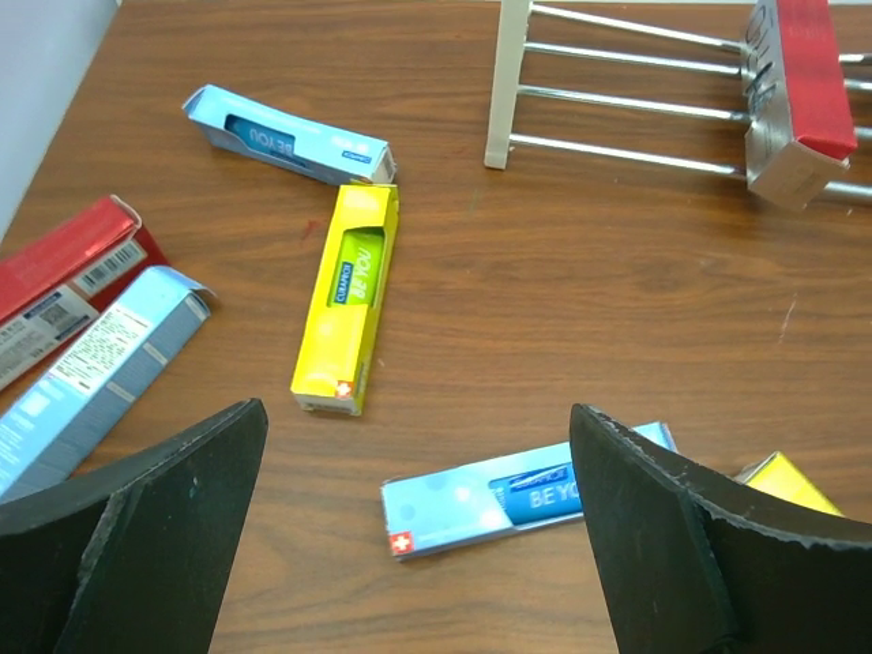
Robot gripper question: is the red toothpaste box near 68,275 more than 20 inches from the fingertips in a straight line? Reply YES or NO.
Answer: NO
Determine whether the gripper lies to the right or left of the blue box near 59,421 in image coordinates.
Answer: right
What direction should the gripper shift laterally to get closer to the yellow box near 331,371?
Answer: left
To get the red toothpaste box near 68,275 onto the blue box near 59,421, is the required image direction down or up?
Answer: down
